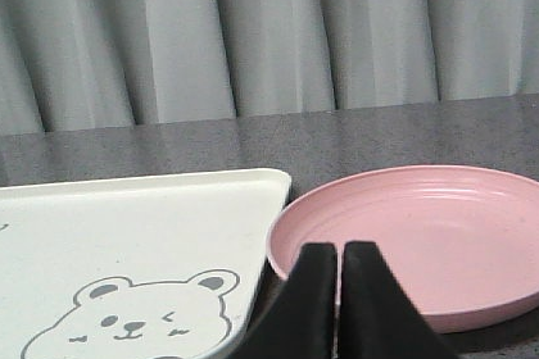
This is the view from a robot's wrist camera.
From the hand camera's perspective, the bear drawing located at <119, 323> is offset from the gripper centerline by 16.7 cm down.
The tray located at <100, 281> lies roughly 34.8 cm from the fingertips.
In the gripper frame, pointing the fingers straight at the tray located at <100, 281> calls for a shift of 15.5 cm to the left and 17.4 cm down.
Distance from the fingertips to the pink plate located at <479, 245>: 30.9 cm.
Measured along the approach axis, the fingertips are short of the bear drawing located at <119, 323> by 20.5 cm.
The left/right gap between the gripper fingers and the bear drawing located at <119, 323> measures 12.6 cm to the left.
